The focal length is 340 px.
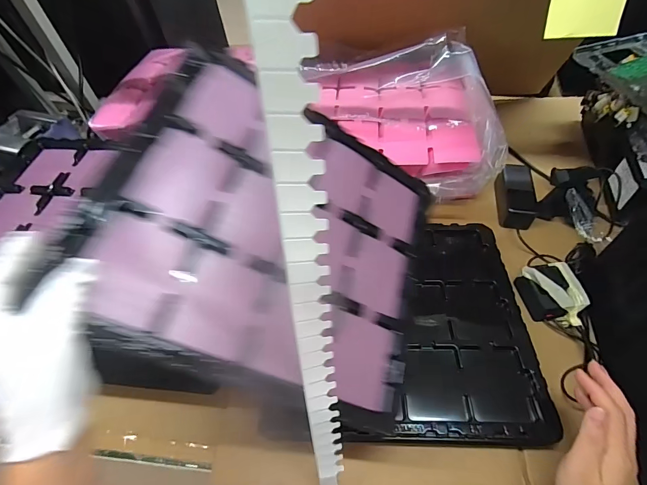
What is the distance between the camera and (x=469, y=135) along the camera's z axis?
22.84 inches

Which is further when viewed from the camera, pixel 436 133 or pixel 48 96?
pixel 48 96

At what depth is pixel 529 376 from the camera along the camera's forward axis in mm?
458

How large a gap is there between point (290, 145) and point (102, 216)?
0.212 meters

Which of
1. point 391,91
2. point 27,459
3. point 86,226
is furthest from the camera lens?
point 391,91

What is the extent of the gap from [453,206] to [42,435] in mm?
699

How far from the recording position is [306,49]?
14.7cm

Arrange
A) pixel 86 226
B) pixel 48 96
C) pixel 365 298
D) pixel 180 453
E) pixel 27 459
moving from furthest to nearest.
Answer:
1. pixel 48 96
2. pixel 180 453
3. pixel 365 298
4. pixel 86 226
5. pixel 27 459

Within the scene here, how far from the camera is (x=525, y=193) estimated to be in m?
0.652

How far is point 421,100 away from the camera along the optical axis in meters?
0.639

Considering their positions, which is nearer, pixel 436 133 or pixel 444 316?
pixel 444 316

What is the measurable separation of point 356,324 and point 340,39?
28.20 inches

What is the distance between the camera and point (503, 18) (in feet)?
2.612

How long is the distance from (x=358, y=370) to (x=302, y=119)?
0.950 ft

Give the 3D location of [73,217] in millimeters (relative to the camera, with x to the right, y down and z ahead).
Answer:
(-208, -20, 286)

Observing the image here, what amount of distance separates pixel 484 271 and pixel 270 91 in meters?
0.498

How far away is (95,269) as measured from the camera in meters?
0.288

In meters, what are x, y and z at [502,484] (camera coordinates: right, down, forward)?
(0.218, 0.295, 0.420)

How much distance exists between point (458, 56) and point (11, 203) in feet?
2.553

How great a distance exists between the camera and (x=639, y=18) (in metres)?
0.755

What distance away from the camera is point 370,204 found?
458mm

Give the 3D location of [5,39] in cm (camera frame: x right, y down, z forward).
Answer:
(-72.0, -45.9, 77.9)

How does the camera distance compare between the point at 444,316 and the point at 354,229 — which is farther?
the point at 444,316
